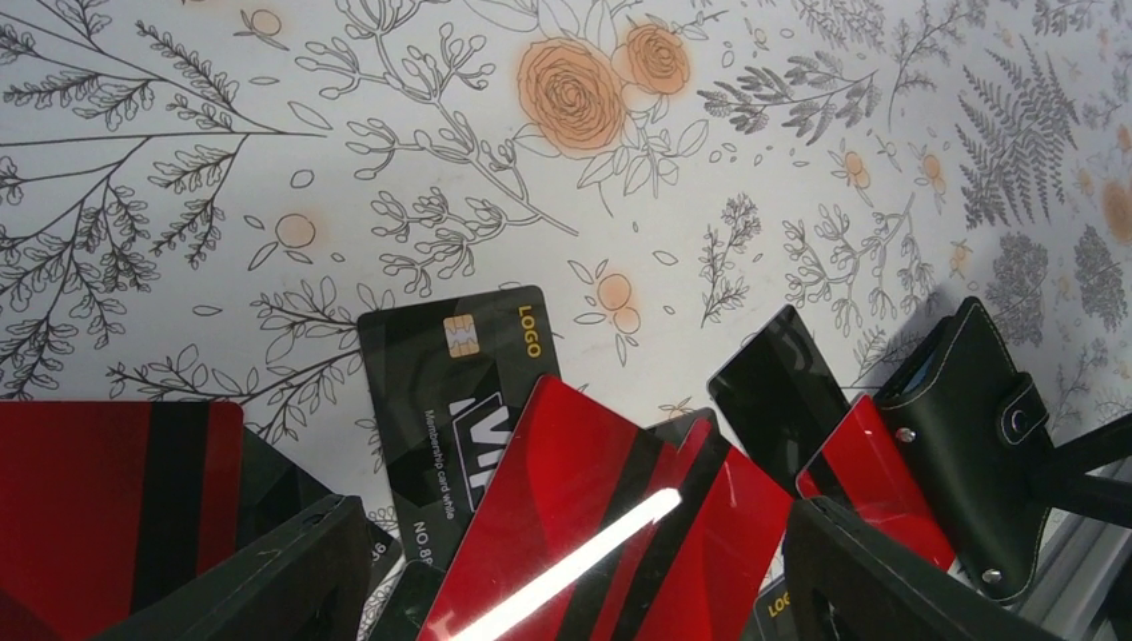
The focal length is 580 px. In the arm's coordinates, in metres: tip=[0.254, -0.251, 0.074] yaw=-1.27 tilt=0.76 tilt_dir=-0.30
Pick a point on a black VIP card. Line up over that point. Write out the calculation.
Black VIP card: at (458, 353)
Spot straight below the gripper: (461, 485)
Error right in the image ~ -0.002 m
Error up in the image ~ 0.035 m
Image right, in the arm's axes = (cos(yaw), sin(yaw)) = (cos(-1.27), sin(-1.27)) = (0.296, -0.955)
Image up, in the arm's axes = (-sin(yaw), cos(yaw)) = (0.955, 0.296)
Move = error right * image right + error up * image up = -0.002 * (0.296, -0.955) + 0.035 * (0.955, 0.296) = (0.033, 0.012) m
Goal = tip + move = (0.254, -0.251) + (0.033, 0.012) = (0.287, -0.239) m
Distance to move = sqrt(0.033**2 + 0.012**2) = 0.035 m
Already lined up (within 0.02 m)? 0.035 >= 0.02, so no
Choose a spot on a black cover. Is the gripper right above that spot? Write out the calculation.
Black cover: at (956, 394)
Spot straight below the gripper: (461, 485)
Error right in the image ~ 0.201 m
Error up in the image ~ 0.024 m
Image right, in the arm's axes = (cos(yaw), sin(yaw)) = (cos(-1.27), sin(-1.27)) = (0.296, -0.955)
Image up, in the arm's axes = (-sin(yaw), cos(yaw)) = (0.955, 0.296)
Move = error right * image right + error up * image up = 0.201 * (0.296, -0.955) + 0.024 * (0.955, 0.296) = (0.082, -0.185) m
Goal = tip + move = (0.254, -0.251) + (0.082, -0.185) = (0.336, -0.436) m
Distance to move = sqrt(0.082**2 + (-0.185)**2) = 0.202 m
Lined up (within 0.02 m)? 0.202 >= 0.02, so no
